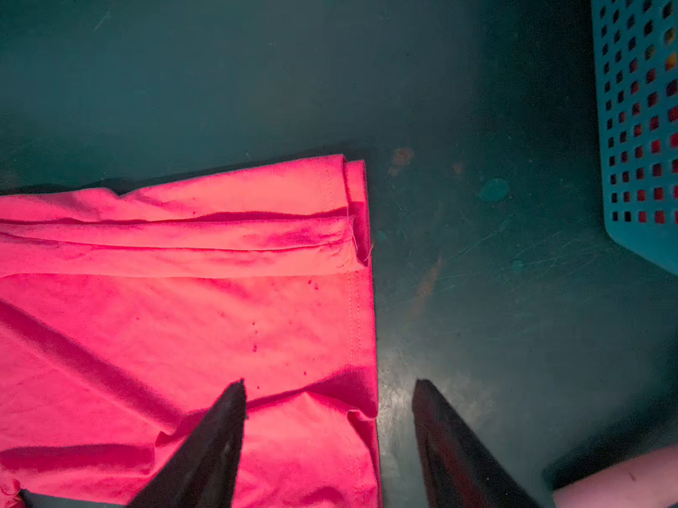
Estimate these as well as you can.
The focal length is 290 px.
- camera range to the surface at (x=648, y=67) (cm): 14.5
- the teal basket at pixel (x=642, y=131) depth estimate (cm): 15.3
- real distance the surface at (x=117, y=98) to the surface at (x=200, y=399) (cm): 26.4
